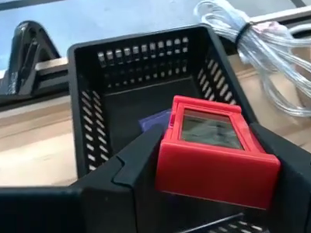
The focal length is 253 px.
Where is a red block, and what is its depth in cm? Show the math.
Position in the image: (217, 150)
Edge pixels: (162, 141), (280, 163)
Size in the image = √((280 - 162)² + (163 - 141)²) = 120 px
Real size ≈ 3.5 cm
Depth = focal length × real size / size in the image = 253 × 3.5 / 120 = 7.4 cm
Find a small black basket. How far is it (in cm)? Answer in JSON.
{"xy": [98, 81], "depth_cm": 20.7}
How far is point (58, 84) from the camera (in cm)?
21.1
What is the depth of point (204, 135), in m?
0.082
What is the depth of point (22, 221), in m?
0.035
